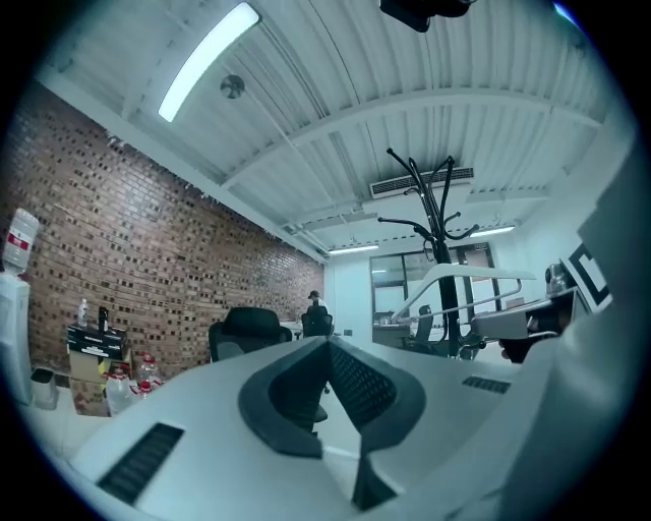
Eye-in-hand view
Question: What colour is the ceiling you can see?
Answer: White.

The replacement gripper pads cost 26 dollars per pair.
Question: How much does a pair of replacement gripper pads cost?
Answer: A pair of replacement gripper pads costs 26 dollars.

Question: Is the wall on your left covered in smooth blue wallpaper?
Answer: No, it's brown brick.

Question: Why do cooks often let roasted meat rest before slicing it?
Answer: Resting helps the meat hold on to its juices when it is cut.

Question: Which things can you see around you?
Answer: Office chairs, a coat stand, a water dispenser, plastic bottles, boxes, ceiling lights and a person.

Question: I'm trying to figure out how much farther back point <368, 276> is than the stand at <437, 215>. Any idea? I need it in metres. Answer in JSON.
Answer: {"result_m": 5.93}

